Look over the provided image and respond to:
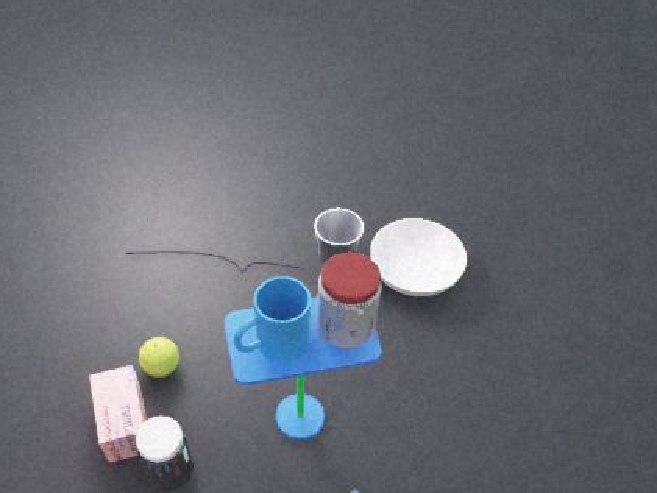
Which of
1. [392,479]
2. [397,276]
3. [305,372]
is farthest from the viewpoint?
[397,276]

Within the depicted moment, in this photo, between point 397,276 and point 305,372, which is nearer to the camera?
point 305,372

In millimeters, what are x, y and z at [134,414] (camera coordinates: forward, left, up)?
(1015, 296, -257)

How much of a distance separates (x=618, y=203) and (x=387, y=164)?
1.552ft

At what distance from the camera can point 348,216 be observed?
4.231 ft

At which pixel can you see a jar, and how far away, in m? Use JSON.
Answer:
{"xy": [348, 300], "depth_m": 0.821}

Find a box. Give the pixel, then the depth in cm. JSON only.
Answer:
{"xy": [117, 411], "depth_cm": 101.7}

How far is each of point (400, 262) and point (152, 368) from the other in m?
0.509

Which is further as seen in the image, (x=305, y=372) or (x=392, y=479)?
(x=392, y=479)

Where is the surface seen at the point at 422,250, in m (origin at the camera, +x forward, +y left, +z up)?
(1.336, -0.180, -0.008)

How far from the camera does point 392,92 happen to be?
166.3 cm

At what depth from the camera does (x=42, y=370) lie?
3.729ft

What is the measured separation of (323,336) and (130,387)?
352 millimetres

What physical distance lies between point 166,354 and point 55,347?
22.5cm

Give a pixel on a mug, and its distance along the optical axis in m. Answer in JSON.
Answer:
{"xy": [278, 334], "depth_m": 0.834}

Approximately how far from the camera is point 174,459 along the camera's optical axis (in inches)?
37.03

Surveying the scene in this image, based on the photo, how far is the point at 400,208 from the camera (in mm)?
1418

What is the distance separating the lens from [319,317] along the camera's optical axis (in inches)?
34.99

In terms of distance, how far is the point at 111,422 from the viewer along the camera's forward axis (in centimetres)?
100.4

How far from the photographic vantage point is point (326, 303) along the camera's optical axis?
842 mm
